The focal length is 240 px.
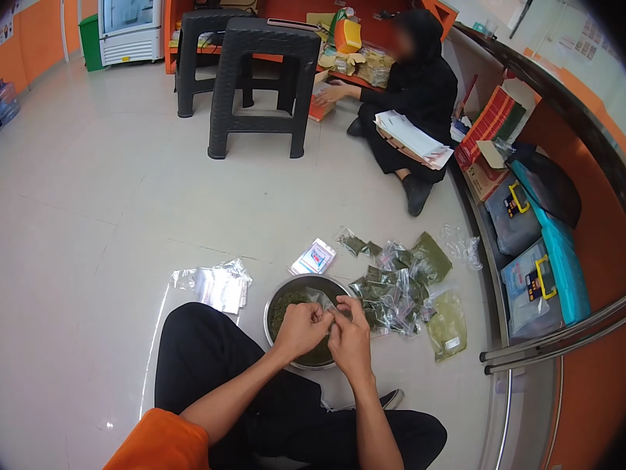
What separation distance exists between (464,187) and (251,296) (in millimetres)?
1104

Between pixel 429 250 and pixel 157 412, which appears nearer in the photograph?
pixel 157 412

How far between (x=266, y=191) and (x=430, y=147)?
71.0 centimetres

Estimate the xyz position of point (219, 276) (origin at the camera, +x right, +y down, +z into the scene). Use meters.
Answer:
(-0.236, 0.106, 0.575)

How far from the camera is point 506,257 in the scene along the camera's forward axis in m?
0.78

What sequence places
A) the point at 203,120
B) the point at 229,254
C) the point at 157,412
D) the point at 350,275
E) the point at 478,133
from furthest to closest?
the point at 478,133
the point at 203,120
the point at 350,275
the point at 229,254
the point at 157,412

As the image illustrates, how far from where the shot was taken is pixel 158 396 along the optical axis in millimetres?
291

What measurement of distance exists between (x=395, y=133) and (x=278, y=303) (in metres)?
0.78

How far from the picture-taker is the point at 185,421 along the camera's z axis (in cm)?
23.5

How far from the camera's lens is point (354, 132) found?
1.04m

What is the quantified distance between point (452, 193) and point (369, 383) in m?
1.10

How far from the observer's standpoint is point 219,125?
0.68 meters

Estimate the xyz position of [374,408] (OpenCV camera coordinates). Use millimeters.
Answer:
(107, 284, 315)

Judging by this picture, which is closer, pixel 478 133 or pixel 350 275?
pixel 350 275

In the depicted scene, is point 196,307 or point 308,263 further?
point 308,263

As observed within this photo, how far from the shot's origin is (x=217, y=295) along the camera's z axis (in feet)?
1.80

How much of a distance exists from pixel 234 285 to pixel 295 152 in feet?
1.75

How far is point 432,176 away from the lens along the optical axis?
87.6cm

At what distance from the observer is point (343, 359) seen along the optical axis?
357 millimetres

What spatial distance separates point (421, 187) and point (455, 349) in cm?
61.2

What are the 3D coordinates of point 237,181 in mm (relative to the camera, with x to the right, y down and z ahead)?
(-246, -179, 760)

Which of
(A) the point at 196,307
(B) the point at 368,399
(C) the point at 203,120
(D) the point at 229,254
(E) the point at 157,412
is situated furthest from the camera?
(C) the point at 203,120

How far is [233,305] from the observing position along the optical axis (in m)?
0.56
